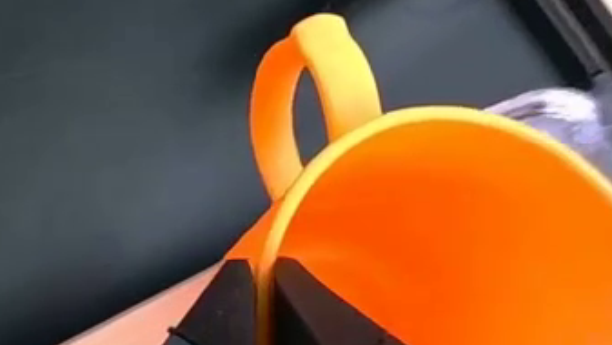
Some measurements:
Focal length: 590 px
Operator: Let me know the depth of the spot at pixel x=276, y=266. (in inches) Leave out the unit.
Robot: 3.9
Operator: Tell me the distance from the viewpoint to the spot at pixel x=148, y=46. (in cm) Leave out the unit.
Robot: 35.5
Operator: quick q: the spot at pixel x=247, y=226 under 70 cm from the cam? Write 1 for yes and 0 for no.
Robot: 1
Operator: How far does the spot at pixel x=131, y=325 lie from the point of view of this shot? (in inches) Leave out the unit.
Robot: 7.0
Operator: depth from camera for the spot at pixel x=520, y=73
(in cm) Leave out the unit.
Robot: 52.2
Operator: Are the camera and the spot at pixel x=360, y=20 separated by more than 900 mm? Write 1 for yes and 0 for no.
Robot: 0
